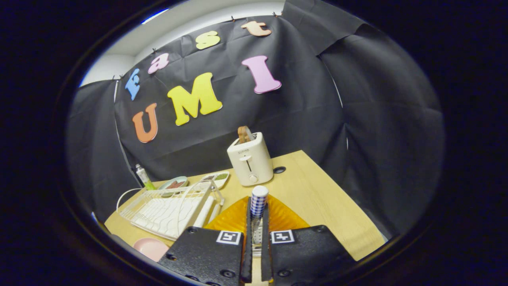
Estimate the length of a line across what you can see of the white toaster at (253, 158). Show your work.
Physical span: about 12.8 cm
Edges: (233, 167), (268, 153)
Span in pixels = sqrt((268 - 233)^2 + (167 - 153)^2) = 38 px
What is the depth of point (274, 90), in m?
0.677
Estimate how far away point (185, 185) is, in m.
0.567
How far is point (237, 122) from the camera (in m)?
0.716
